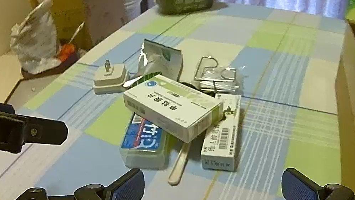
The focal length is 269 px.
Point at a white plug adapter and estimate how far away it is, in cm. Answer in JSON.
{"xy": [109, 78], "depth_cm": 45.1}
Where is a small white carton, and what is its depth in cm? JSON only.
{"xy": [221, 137], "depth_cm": 32.9}
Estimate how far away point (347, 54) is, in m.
0.351
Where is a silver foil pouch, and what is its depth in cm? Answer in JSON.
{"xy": [159, 60], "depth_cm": 44.3}
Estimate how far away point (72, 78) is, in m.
0.512
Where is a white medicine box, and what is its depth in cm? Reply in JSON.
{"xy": [173, 108], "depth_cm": 33.2}
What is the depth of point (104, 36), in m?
1.340
